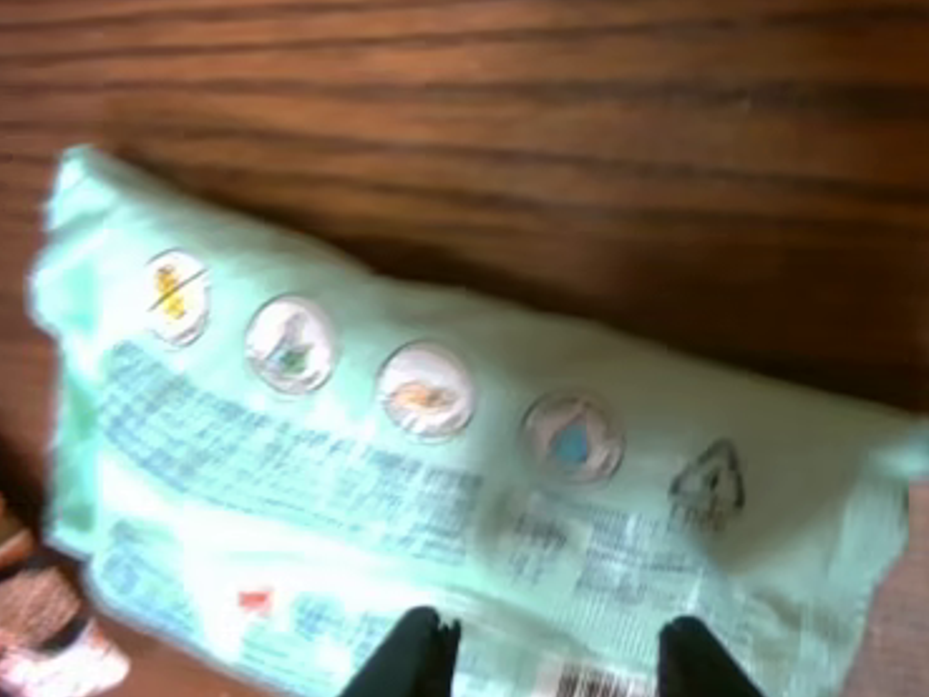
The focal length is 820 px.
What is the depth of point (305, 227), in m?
0.12
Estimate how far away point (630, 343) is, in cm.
10.9
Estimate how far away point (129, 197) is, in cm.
12.0
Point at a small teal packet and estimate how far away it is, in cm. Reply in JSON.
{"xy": [361, 446], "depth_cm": 11.1}
